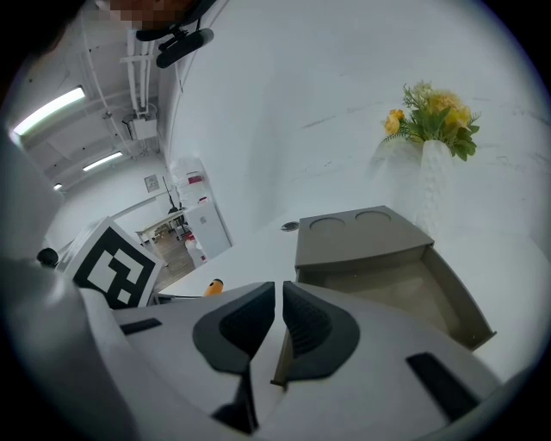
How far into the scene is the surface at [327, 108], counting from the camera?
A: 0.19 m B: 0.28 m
B
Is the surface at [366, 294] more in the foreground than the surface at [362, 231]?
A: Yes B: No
A
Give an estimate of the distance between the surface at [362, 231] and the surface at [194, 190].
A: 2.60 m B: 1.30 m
B
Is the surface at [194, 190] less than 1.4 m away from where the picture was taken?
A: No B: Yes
B
